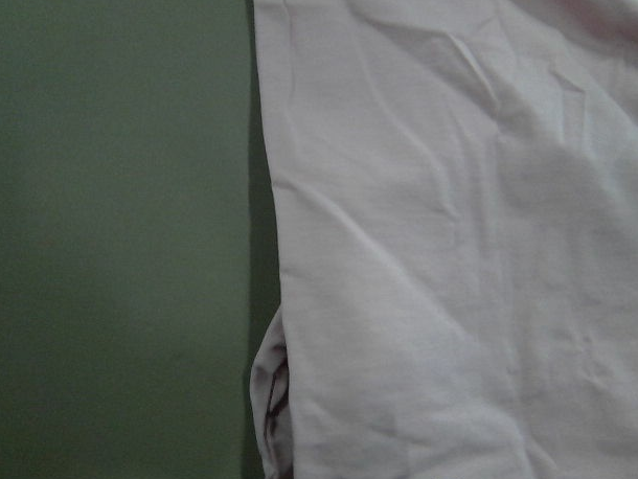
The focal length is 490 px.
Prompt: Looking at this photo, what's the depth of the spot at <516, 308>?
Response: roughly 202mm

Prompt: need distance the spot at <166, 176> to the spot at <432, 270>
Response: roughly 113mm

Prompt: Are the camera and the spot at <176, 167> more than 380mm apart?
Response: no

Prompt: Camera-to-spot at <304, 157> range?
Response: roughly 198mm

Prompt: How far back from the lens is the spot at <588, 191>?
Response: roughly 216mm

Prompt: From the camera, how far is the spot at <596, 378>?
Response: roughly 201mm

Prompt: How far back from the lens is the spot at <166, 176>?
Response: roughly 191mm

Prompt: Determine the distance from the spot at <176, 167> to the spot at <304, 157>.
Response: roughly 51mm

